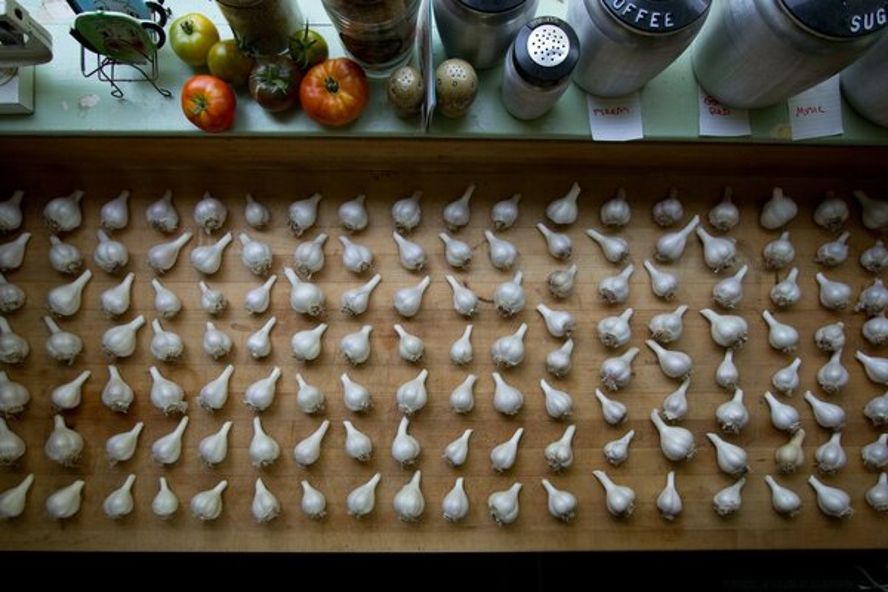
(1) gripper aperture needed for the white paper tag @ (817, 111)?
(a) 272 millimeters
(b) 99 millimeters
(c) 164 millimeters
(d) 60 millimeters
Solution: d
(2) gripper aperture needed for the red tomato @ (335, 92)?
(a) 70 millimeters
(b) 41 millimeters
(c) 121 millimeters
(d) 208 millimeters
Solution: a
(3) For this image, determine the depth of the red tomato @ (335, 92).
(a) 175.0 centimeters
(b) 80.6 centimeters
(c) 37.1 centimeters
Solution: b
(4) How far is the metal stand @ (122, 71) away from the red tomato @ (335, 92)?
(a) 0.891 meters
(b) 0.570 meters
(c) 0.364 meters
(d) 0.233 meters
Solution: d
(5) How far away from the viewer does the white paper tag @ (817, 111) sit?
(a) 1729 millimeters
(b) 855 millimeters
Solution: b
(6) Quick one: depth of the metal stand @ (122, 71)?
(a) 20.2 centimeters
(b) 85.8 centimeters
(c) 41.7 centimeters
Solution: b
